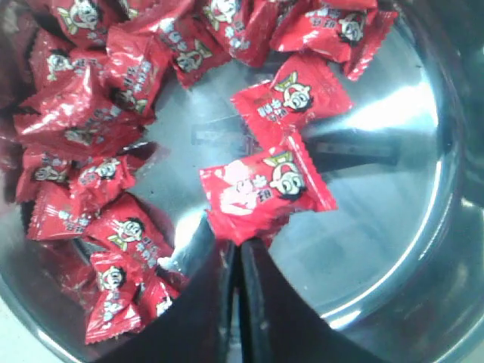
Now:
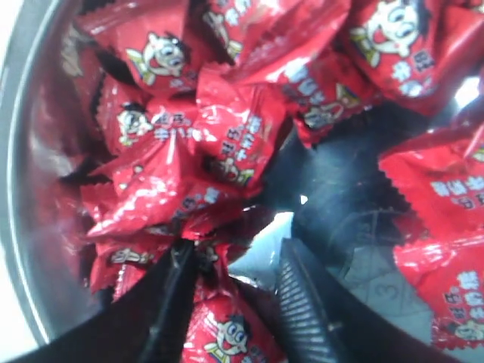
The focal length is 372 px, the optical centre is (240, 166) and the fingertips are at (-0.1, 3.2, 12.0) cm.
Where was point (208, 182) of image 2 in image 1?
[113, 103]
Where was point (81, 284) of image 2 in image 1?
[6, 203]
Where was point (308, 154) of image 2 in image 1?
[186, 95]
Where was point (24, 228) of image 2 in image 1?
out of view
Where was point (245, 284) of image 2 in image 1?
[141, 201]
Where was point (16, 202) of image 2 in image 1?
out of view
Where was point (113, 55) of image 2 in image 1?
[47, 12]
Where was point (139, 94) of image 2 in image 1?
[64, 45]
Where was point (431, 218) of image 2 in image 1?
[258, 133]
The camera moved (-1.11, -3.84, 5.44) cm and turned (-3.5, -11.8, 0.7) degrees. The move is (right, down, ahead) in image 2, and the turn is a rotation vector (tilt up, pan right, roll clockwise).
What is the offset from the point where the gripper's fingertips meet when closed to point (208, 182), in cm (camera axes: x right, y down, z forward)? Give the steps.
In image 1: (113, 103)
Lens distortion: small
With the camera's turn undone = (113, 103) rotated by (3.5, 11.8, -0.7) degrees = (192, 84)
Parallax in y = 84 - 182 = -98 px
Pixels from centre = 84 - 166 = -82 px
Depth = (focal length * move down - pixels from centre * move ahead) / parallax = (372 * (-3.84) - (-82) * 5.44) / (-98) = (-1428.48 - (-446.08)) / (-98) = -982.4 / (-98) = 10.0 cm
Right of the camera = (x - centre x) * depth / focal length = (208 - 240) * 10.0 / 372 = -0.9 cm
Down from the camera = (y - centre y) * depth / focal length = (182 - 166) * 10.0 / 372 = 0.4 cm
From the fingertips = (right, down, depth) - fingertips = (-0.9, 0.4, 10.0) - (-0.1, 3.2, 12.0) = (-0.8, -2.8, -2.0) cm
Between the fingers? no
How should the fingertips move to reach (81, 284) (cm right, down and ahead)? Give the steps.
In image 1: (6, 203)
Lens distortion: small
With the camera's turn undone = (6, 203) rotated by (3.5, 11.8, -0.7) degrees = (103, 180)
Parallax in y = 180 - 284 = -104 px
Pixels from centre = 180 - 166 = 14 px
Depth = (focal length * move down - pixels from centre * move ahead) / parallax = (372 * (-3.84) - 14 * 5.44) / (-104) = (-1428.48 - 76.16) / (-104) = -1504.64 / (-104) = 14.5 cm
Right of the camera = (x - centre x) * depth / focal length = (81 - 240) * 14.5 / 372 = -6.2 cm
Down from the camera = (y - centre y) * depth / focal length = (284 - 166) * 14.5 / 372 = 4.6 cm
From the fingertips = (right, down, depth) - fingertips = (-6.2, 4.6, 14.5) - (-0.1, 3.2, 12.0) = (-6.1, 1.4, 2.5) cm
Between the fingers? no
